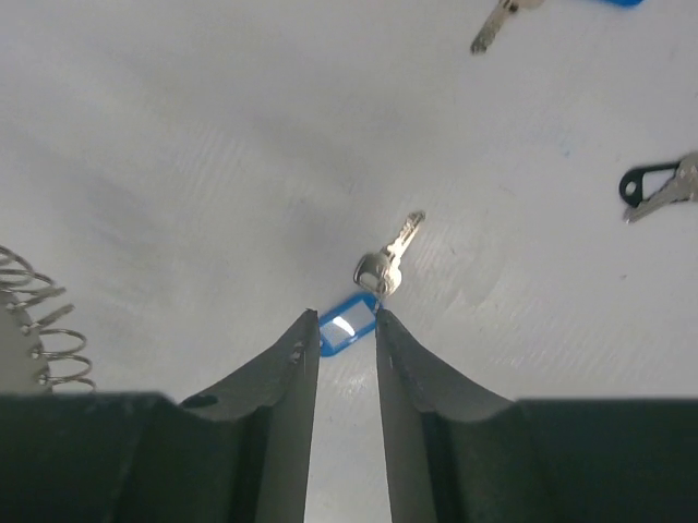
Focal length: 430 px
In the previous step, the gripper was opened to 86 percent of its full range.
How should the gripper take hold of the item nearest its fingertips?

Gently, by the tag's long sides.

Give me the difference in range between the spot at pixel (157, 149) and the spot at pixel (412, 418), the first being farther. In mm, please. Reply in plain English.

The spot at pixel (157, 149) is 157 millimeters farther back.

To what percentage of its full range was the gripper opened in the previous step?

86 percent

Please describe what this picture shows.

Two dark gripper fingers reach over a pale surface on which lie several metal keys, some with blue tags and one with a black tag, beside a spiral-bound item at the left edge.

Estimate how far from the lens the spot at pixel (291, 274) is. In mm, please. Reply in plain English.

235 millimeters.

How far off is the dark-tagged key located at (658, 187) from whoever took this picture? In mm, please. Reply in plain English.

That's 227 millimeters.

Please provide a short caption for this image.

Gripper above tagged keys

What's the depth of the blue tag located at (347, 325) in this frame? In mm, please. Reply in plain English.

Roughly 241 millimeters.

